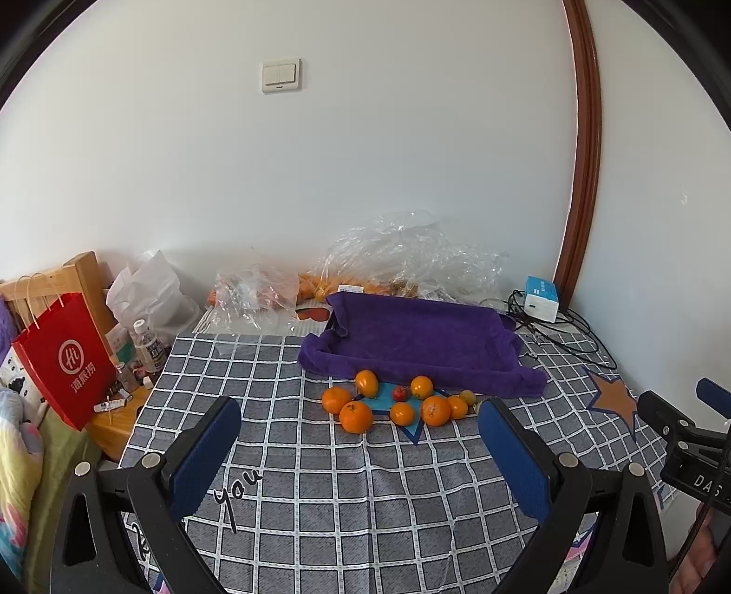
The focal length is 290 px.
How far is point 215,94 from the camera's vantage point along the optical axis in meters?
0.480

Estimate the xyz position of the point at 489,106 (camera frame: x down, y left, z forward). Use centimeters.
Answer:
(-47.2, -30.2, 53.5)

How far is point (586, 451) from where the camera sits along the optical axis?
273 millimetres

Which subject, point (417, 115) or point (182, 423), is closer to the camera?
point (182, 423)

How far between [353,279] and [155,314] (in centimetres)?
47.7

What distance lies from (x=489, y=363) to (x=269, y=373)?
1.217 ft

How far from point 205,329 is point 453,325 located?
507mm

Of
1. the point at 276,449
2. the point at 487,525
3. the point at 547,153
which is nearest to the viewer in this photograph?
the point at 487,525

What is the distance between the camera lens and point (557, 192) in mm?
633

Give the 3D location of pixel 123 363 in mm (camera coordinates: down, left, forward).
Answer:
(156, 615, 516)

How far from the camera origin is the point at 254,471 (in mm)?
267

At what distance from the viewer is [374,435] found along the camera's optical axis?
0.334 metres

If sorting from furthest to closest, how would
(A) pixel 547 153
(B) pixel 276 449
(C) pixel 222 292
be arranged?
(A) pixel 547 153 > (C) pixel 222 292 > (B) pixel 276 449

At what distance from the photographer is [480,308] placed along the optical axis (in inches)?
22.28

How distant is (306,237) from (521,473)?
2.158 ft

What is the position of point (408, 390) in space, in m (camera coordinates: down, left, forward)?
(0.139, -0.066, 0.409)

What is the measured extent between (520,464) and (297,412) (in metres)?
0.333

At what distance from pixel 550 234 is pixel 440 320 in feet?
1.521

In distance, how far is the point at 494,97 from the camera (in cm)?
52.3

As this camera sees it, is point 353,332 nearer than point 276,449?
No

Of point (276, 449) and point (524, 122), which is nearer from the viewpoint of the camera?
point (276, 449)

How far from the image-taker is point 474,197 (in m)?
0.642

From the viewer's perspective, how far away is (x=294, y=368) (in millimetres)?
431
